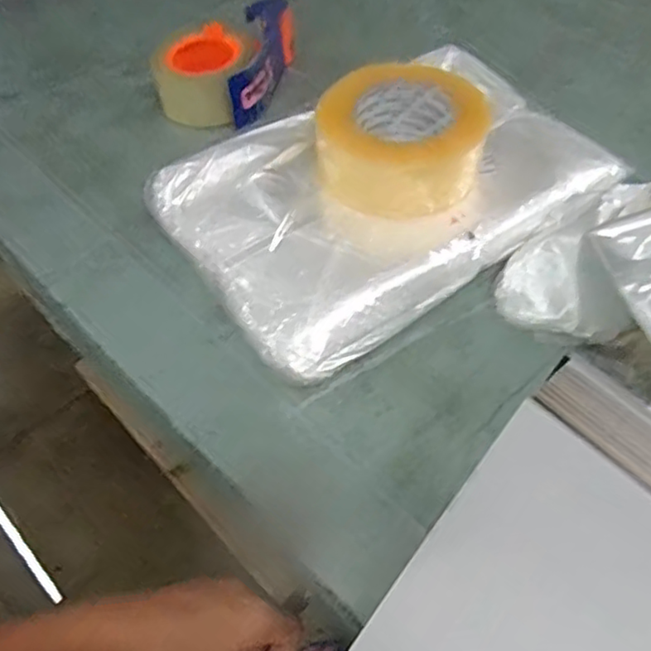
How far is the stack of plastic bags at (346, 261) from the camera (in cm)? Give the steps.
Opposite edges: (239, 325), (623, 161)
Physical size: about 34.2 cm
Apparent size = sqrt((623 - 239)^2 + (325 - 161)^2) = 418 px
Focal length: about 620 px
Depth = focal length * physical size / apparent size = 620 * 34.2 / 418 = 50.7 cm
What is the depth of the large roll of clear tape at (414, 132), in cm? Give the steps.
Opposite edges: (315, 127), (490, 127)
Physical size: about 13.8 cm
Apparent size = 490 - 315 = 175 px
Depth = focal length * physical size / apparent size = 620 * 13.8 / 175 = 48.9 cm
